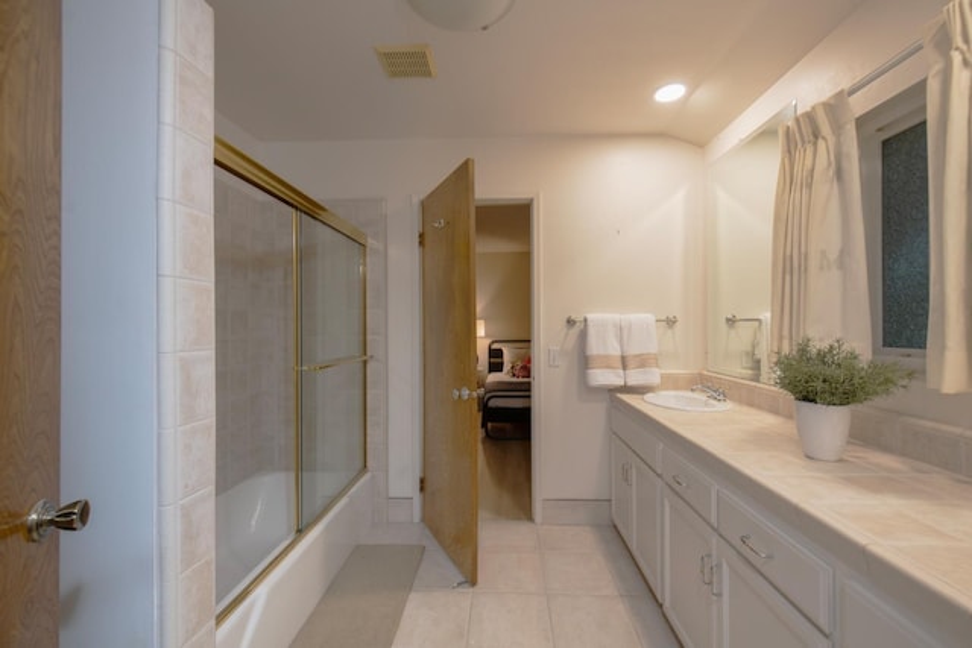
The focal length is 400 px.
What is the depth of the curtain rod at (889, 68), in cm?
131.7
